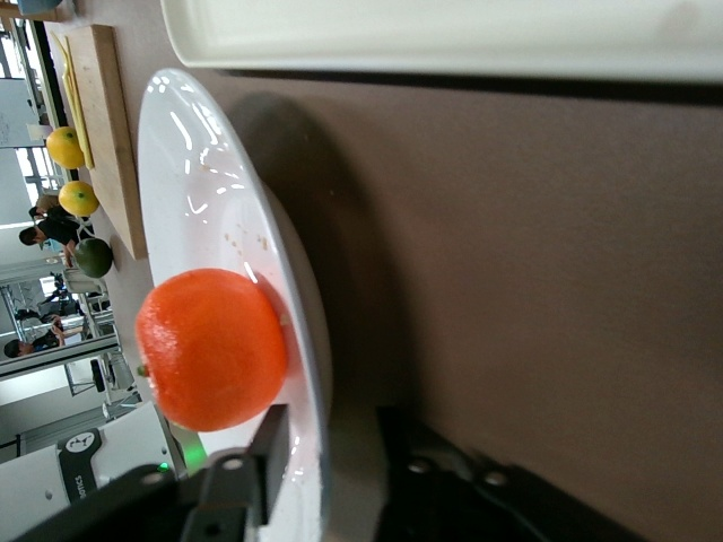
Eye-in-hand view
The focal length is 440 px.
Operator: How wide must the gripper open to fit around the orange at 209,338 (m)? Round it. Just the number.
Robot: 0.06
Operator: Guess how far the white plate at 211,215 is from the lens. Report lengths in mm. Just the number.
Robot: 240
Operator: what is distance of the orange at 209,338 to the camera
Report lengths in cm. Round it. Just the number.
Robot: 18
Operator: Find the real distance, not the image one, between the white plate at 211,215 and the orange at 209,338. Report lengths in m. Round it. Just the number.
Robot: 0.09
